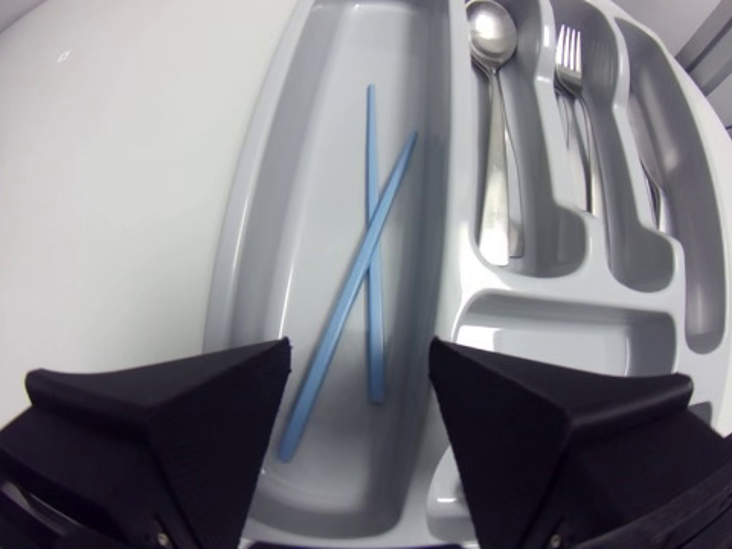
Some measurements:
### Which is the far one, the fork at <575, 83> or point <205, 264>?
The fork at <575, 83>.

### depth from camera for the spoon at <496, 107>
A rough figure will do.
Approximately 18cm.

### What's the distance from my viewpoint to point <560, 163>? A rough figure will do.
Point <560, 163> sits about 16cm away.

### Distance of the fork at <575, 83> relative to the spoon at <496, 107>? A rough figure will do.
Somewhere around 9cm.

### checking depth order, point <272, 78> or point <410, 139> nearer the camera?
The closer one is point <272, 78>.

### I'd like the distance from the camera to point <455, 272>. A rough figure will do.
The depth is 12cm.

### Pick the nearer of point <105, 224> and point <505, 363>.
The nearer one is point <505, 363>.

